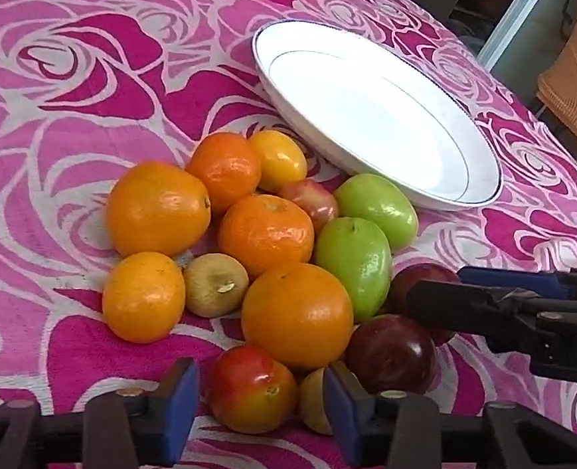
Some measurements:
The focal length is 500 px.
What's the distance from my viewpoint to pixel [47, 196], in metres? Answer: The distance from the camera to pixel [47, 196] is 0.196 metres.
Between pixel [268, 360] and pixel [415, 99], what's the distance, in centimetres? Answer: Pixel [268, 360] and pixel [415, 99] are 31.1 centimetres apart.
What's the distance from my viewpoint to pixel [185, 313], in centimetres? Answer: Pixel [185, 313] is at a depth of 19.0 centimetres.
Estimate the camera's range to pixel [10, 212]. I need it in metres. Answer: The depth of pixel [10, 212] is 0.182 metres.
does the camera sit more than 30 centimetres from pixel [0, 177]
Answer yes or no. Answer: No
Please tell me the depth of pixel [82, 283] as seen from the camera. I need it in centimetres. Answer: The distance from the camera to pixel [82, 283] is 17.5 centimetres.
